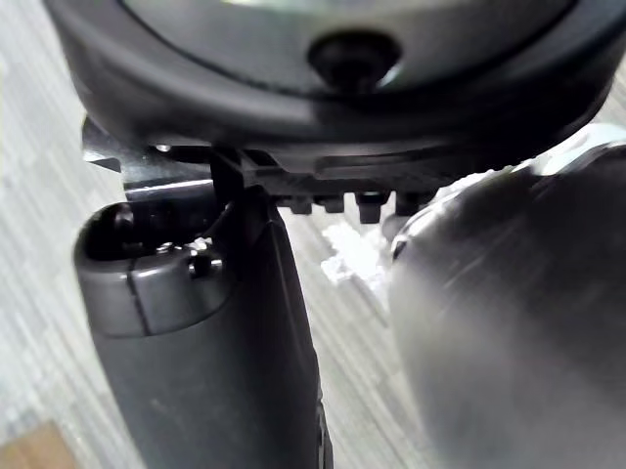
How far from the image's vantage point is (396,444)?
744 millimetres

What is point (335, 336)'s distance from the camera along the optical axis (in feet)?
2.342

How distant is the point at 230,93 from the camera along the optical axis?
0.155 feet

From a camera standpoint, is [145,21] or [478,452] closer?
[145,21]

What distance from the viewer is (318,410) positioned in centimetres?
8.9

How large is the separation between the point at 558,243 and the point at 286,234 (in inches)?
3.46

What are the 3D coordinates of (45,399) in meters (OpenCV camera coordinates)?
(-0.832, 0.492, 0.883)

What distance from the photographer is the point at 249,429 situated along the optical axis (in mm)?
64

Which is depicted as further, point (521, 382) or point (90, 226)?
point (521, 382)

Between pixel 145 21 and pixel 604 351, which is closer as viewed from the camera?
pixel 145 21

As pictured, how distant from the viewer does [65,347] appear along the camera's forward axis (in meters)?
0.891

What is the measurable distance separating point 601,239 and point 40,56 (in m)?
1.108

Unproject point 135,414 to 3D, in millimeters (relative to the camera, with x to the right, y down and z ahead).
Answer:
(-37, 35, 59)

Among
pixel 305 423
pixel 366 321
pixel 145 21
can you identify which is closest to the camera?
pixel 145 21

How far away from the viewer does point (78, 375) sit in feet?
2.967

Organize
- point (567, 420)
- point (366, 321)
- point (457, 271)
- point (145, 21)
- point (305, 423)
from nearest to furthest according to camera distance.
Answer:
1. point (145, 21)
2. point (305, 423)
3. point (567, 420)
4. point (457, 271)
5. point (366, 321)

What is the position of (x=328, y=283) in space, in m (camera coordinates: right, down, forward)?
(0.022, 0.107, 0.690)

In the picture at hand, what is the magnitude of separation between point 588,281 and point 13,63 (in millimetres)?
1185

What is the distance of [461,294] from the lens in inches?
6.63

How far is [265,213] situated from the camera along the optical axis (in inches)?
2.88

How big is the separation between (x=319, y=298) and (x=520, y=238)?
61.6 cm

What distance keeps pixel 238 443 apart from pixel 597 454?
12.5cm
